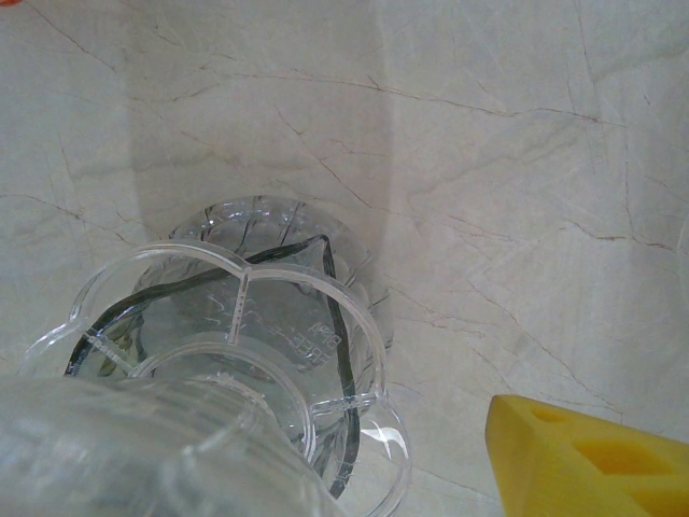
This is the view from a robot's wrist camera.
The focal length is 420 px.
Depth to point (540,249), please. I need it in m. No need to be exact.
The picture puts point (540,249) at a depth of 0.19 m.
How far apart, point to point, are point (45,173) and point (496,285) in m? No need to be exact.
Going straight from point (45,173) to point (496,285) covers 0.21 m.
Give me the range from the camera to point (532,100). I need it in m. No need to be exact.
The z-distance from the camera to point (532,100) is 0.18 m.
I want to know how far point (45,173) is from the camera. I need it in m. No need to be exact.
The z-distance from the camera to point (45,173) is 0.19 m.
